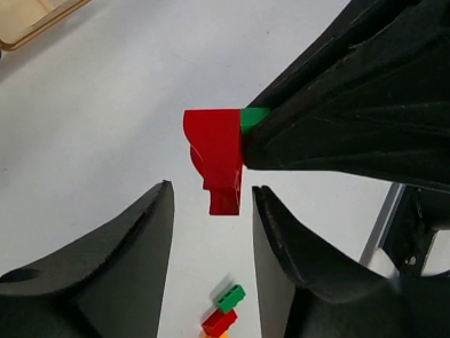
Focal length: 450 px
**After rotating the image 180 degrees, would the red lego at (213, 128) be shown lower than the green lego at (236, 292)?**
yes

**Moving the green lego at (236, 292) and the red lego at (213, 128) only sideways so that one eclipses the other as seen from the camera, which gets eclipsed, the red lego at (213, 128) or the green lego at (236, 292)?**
the green lego

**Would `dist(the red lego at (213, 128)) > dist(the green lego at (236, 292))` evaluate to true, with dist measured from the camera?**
no

